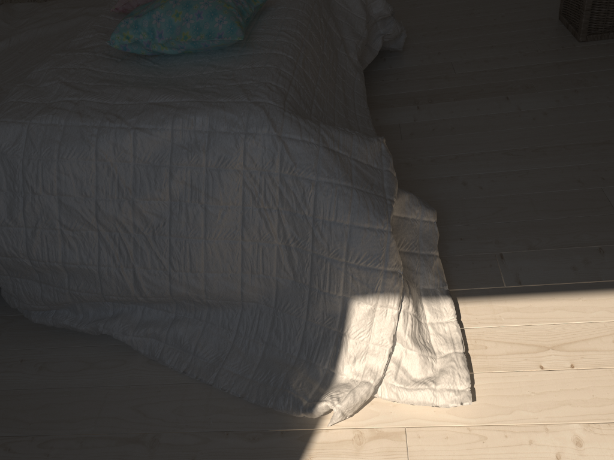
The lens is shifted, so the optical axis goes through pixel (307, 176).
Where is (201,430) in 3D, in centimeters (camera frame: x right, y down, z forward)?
(-22, 53, 110)

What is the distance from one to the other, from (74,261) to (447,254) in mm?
909

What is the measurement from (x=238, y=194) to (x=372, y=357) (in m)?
0.44

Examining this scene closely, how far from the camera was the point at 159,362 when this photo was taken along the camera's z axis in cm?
124

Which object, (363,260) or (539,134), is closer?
(363,260)

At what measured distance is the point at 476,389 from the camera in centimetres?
108

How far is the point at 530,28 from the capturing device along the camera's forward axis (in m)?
2.37

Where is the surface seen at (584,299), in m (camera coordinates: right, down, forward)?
(0.63, 0.28, 1.20)

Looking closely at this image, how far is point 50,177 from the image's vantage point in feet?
3.76

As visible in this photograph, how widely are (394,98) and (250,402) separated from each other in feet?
4.28

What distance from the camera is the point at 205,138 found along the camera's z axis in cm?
113

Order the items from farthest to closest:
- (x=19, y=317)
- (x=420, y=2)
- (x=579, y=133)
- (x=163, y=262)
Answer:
(x=420, y=2) > (x=579, y=133) > (x=19, y=317) > (x=163, y=262)

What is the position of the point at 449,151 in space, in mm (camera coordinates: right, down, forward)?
(466, -82, 1731)

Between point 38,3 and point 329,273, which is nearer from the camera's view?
point 329,273

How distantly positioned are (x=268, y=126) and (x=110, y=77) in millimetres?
482

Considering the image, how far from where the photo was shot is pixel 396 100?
2.05 m

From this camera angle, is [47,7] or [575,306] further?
[47,7]

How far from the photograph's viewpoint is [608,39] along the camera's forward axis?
7.12 ft

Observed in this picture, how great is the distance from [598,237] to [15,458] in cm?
144

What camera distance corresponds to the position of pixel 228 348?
123cm

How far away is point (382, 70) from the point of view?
7.43 ft

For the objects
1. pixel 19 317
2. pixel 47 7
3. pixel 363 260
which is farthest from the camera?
pixel 47 7

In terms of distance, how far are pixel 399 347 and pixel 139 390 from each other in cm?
59
